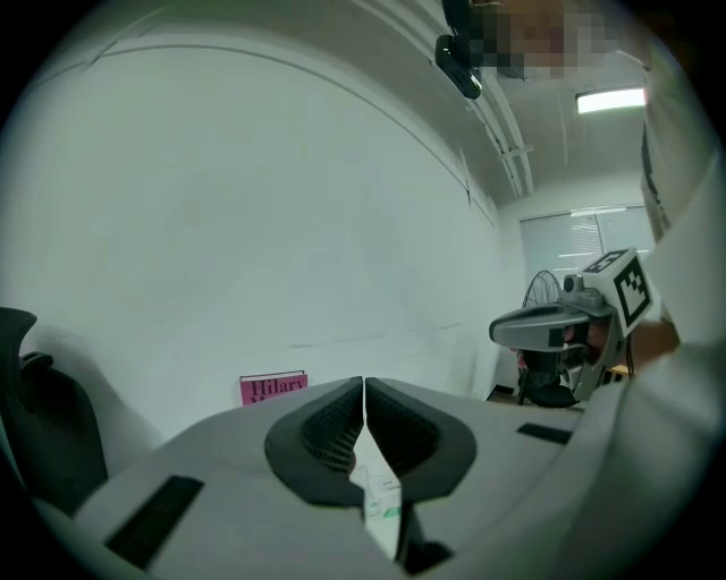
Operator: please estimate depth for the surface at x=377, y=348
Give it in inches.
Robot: 22.5 inches.
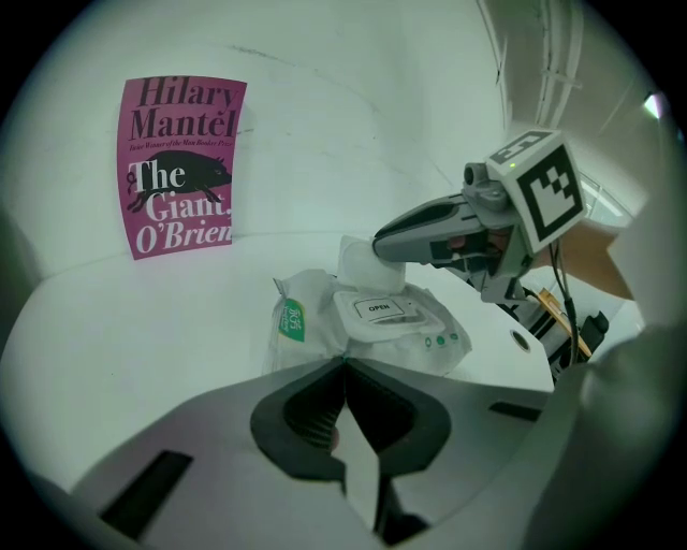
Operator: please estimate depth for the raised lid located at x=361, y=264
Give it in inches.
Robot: 6.4 inches.
